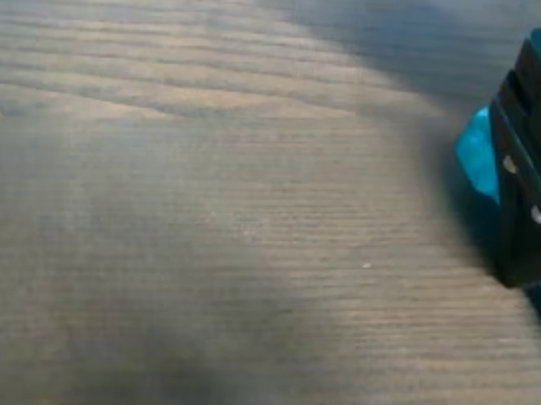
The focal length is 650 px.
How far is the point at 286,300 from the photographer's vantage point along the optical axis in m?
0.238

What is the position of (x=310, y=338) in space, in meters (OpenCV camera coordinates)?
(0.014, 0.048, 0.230)

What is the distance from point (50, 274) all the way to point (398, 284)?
0.420ft

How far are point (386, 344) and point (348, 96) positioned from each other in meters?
0.130

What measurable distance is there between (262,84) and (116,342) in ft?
0.475

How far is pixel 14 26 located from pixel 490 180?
233mm

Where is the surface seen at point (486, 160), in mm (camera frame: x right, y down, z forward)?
(84, -16, 250)

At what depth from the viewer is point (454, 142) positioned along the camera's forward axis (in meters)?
0.301

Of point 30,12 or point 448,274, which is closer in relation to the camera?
point 448,274

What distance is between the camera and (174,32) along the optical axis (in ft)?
1.073

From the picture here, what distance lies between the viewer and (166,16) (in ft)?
1.098

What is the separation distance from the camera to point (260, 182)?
0.272m

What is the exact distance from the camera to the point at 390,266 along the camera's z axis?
0.830 ft

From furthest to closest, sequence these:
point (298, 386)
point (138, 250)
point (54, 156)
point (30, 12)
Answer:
1. point (30, 12)
2. point (54, 156)
3. point (138, 250)
4. point (298, 386)

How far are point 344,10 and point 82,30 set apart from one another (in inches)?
5.51

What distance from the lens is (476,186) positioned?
25.6cm

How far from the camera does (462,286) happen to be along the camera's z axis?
0.822 feet

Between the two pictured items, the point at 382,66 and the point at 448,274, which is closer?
the point at 448,274

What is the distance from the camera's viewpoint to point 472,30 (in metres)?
0.359

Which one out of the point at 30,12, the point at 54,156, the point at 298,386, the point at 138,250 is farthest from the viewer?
the point at 30,12

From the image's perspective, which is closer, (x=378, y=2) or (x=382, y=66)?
(x=382, y=66)

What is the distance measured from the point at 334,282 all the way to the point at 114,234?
0.279 ft

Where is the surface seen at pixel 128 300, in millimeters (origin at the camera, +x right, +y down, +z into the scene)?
(-50, 34, 232)
